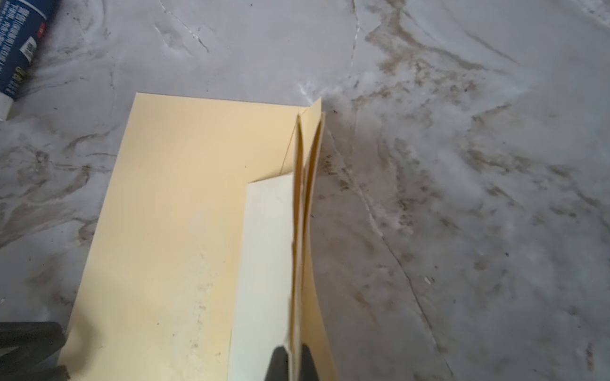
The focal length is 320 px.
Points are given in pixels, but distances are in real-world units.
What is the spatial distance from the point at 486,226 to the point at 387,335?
0.063 m

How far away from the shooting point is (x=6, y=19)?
0.630 feet

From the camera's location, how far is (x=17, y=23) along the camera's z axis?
195 millimetres

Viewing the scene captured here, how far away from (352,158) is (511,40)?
0.096 meters

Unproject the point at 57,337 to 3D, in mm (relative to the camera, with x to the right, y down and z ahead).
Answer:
(-127, 70, 159)

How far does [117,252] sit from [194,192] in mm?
52

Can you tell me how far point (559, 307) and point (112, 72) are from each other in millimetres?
263

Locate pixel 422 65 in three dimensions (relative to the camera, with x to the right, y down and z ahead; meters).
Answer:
(0.060, -0.061, 0.166)

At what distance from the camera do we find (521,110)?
0.503 feet

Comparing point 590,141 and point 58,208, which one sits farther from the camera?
point 58,208

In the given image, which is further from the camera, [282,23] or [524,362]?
[282,23]

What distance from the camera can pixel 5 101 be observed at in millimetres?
196

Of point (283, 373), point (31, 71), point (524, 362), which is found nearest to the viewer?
point (283, 373)

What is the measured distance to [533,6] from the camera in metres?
0.163

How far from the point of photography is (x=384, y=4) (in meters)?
0.177

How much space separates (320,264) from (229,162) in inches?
2.76

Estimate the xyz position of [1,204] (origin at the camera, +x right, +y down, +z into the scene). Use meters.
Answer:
(-0.190, 0.008, 0.190)

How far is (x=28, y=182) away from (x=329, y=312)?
197mm

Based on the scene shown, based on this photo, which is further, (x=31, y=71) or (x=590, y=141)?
(x=31, y=71)

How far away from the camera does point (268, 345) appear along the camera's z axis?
0.463 feet

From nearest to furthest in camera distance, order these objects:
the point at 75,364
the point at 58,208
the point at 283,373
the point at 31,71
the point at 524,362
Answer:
1. the point at 283,373
2. the point at 524,362
3. the point at 75,364
4. the point at 58,208
5. the point at 31,71

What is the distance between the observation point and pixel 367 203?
155 mm

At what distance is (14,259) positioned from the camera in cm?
18.0
